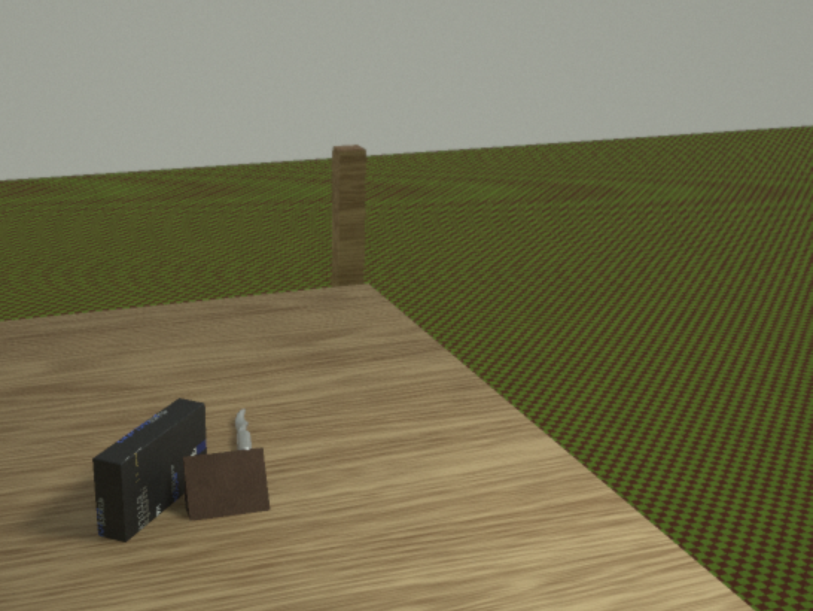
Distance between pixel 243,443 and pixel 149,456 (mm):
141 mm
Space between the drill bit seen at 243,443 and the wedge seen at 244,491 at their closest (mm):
69 mm
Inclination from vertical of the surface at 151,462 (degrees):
0°
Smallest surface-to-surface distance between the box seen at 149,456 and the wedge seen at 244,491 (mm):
12 mm
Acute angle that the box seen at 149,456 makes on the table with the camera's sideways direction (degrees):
69°
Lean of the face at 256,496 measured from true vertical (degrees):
27°
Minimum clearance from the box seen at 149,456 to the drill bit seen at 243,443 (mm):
37 mm
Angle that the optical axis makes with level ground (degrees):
19°
